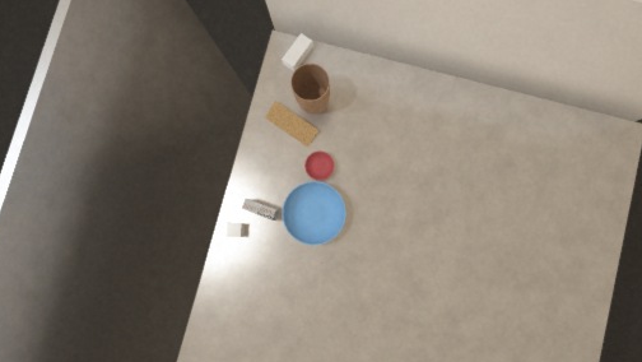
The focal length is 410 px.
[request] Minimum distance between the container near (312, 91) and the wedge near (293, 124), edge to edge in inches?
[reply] 0.9
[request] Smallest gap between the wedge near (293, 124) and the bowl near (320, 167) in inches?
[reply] 1.2
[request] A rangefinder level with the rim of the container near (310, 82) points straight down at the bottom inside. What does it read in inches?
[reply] 5.6
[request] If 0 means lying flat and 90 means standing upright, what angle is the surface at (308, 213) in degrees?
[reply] 0
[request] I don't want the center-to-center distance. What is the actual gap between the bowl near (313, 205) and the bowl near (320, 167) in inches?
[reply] 0.6
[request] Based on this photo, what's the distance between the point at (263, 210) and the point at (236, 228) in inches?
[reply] 3.6
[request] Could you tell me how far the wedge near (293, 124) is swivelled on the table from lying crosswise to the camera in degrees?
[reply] 35
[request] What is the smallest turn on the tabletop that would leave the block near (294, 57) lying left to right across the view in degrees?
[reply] 55
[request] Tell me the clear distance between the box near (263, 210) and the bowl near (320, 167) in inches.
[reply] 4.9
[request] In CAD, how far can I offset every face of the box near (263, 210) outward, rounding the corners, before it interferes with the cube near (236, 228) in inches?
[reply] 1.4
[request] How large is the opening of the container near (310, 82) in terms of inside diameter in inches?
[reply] 3.6
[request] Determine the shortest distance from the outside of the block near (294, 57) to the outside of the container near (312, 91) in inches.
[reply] 2.0
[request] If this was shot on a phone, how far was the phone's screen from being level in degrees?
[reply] 6
